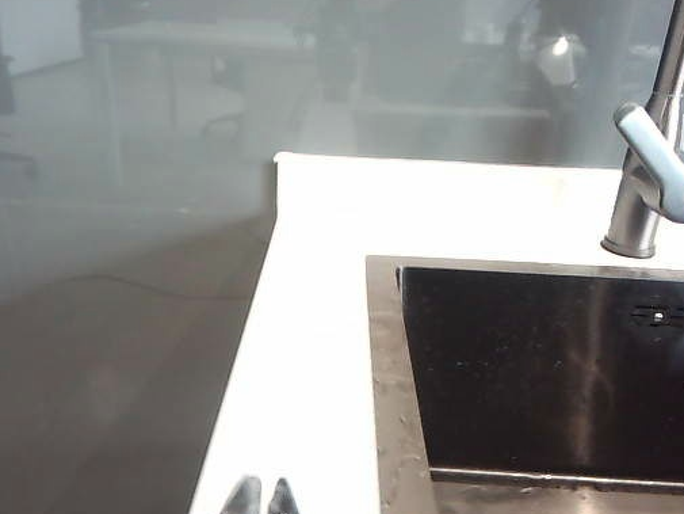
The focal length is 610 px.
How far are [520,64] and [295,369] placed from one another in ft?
1.294

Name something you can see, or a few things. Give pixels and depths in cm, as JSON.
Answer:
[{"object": "faucet", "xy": [653, 183], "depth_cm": 50.1}]

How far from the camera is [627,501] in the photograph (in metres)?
0.560

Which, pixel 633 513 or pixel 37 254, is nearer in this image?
pixel 633 513

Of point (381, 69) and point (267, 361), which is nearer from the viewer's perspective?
point (267, 361)

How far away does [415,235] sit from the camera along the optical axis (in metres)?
0.583

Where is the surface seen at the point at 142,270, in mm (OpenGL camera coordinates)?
(-218, -15, -669)

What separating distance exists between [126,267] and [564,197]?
0.465 metres

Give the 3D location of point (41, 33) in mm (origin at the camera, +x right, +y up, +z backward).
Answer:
(-283, 211, -573)

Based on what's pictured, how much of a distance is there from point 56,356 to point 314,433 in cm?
50.8

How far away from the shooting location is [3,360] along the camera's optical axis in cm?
71.0

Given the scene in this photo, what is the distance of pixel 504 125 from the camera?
0.617 metres

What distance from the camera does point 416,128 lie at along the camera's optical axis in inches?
24.34

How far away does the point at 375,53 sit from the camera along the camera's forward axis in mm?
590

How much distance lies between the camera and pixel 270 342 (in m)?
0.394

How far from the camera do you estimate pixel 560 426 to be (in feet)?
1.825

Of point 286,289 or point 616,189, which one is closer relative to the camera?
point 286,289

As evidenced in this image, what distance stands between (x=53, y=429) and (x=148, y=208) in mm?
319
